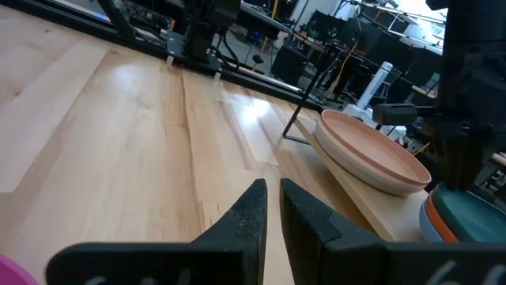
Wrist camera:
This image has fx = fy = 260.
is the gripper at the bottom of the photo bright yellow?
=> no, the gripper is black.
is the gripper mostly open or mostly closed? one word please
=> closed
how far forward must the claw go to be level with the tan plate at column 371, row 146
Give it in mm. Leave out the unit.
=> 324
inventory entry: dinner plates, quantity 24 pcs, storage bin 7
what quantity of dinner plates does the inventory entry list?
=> 24 pcs
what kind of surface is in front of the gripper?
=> it's a light wooden tabletop.
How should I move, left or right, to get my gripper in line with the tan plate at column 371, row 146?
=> right
